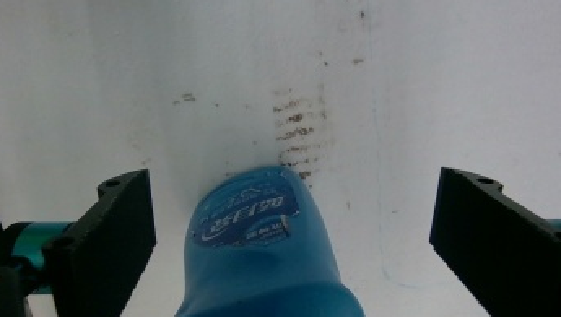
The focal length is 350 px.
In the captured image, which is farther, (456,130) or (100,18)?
(456,130)

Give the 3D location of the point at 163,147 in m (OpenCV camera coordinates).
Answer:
(-0.089, -0.009, 0.261)

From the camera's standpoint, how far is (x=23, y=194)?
10.09 inches

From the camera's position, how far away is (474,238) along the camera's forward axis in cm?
9.0

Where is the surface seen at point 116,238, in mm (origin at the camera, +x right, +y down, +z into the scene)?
(-38, 19, 79)

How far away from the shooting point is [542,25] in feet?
0.896

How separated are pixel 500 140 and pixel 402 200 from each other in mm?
89

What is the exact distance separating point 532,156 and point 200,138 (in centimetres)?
26.4

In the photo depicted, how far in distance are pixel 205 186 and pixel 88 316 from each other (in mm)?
207

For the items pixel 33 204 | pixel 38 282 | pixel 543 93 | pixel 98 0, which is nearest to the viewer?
pixel 38 282

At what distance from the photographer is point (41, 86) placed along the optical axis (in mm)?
240

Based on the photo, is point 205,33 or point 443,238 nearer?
point 443,238

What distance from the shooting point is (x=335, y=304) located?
4.88 inches

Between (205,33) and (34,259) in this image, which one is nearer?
(34,259)

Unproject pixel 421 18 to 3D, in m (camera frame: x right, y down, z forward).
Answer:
(0.100, -0.100, 0.261)

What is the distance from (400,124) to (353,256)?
115mm

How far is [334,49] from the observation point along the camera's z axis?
258mm

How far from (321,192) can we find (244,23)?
0.139 meters

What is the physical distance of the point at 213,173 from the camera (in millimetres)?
270

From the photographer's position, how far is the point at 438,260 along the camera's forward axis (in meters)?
0.311

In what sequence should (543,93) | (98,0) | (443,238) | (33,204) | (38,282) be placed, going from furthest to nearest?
(543,93)
(33,204)
(98,0)
(443,238)
(38,282)

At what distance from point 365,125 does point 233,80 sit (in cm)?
10.5

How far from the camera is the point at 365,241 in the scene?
0.979 ft
